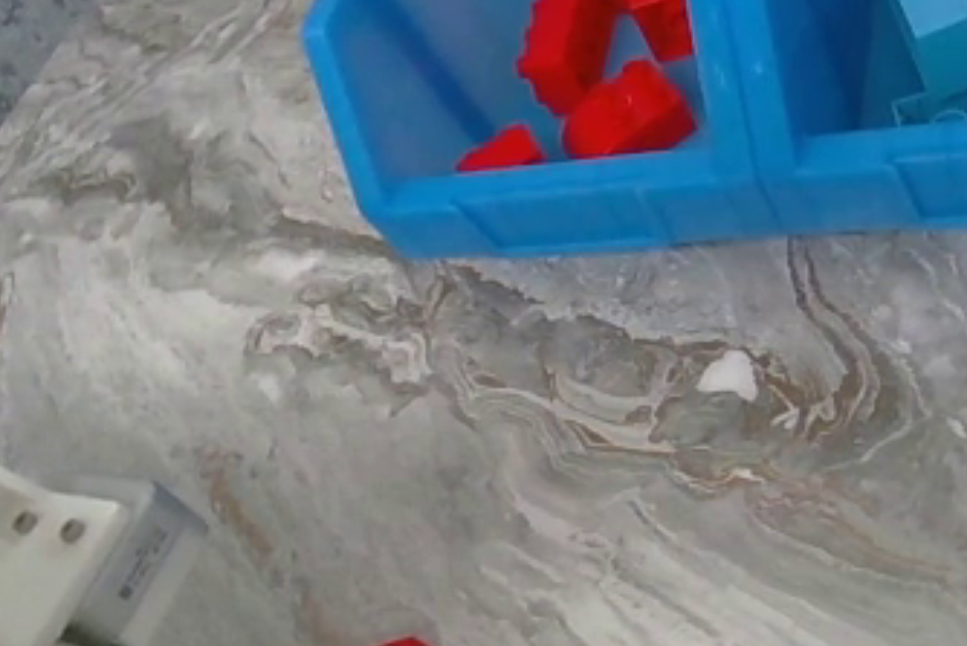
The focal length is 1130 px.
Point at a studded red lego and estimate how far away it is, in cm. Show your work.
Position in the image: (577, 7)
Edges: (529, 21), (608, 42)
Span in pixels = sqrt((608 - 529)^2 + (42 - 21)^2) = 82 px
True span ≈ 3.4 cm
Distance from the camera = focal length * true span / span in pixels = 1130 * 3.4 / 82 = 46.9 cm
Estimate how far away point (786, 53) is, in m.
0.34
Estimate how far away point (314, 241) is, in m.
0.51
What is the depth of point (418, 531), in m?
0.40
